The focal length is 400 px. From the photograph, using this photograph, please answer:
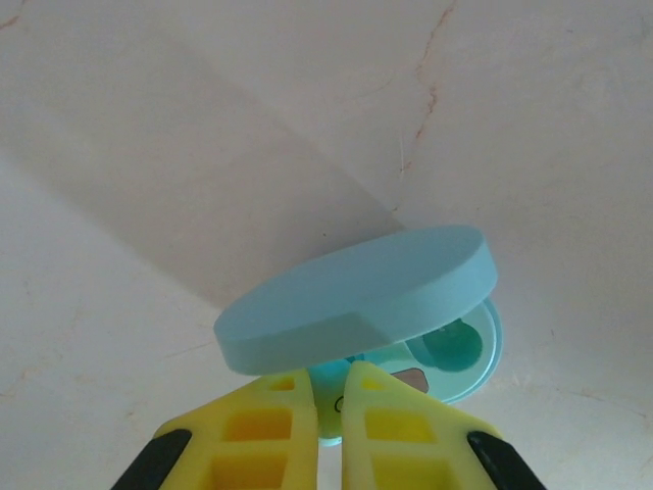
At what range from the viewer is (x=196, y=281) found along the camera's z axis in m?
0.127

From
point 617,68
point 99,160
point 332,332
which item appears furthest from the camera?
point 99,160

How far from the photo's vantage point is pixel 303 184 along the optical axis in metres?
0.117

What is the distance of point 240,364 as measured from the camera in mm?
69

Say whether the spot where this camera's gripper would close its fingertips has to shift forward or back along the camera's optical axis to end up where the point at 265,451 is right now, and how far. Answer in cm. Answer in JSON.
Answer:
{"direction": "back", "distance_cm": 3.5}

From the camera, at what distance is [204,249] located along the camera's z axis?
0.125 meters

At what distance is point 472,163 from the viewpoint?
110 millimetres

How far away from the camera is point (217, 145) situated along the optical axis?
11.8cm

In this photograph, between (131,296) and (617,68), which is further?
(131,296)

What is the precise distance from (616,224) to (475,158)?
0.138ft

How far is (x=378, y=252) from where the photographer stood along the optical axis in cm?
9.9

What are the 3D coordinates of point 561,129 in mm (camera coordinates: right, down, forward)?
(63, -31, 105)

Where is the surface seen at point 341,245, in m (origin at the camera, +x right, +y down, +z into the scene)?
(0.005, 0.000, 0.119)

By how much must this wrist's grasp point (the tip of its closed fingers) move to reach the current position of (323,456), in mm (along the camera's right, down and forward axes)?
(-2, 37, 40)

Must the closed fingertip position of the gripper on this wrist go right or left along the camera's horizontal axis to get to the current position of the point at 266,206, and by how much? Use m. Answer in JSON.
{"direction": "left", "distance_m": 0.019}

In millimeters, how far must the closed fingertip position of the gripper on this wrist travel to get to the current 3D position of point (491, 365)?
43

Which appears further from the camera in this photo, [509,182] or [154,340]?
[154,340]

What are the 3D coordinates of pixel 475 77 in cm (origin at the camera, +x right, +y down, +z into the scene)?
(4.0, -4.5, 10.6)

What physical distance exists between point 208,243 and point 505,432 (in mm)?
109

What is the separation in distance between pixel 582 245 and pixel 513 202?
0.074ft

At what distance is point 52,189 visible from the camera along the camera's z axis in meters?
0.128

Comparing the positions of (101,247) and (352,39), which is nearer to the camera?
(352,39)

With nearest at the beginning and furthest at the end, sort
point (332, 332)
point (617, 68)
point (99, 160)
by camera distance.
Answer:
point (332, 332), point (617, 68), point (99, 160)

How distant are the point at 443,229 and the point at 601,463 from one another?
0.293 feet

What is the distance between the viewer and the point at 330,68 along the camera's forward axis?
0.110 m

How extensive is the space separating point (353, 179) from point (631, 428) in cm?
11.1
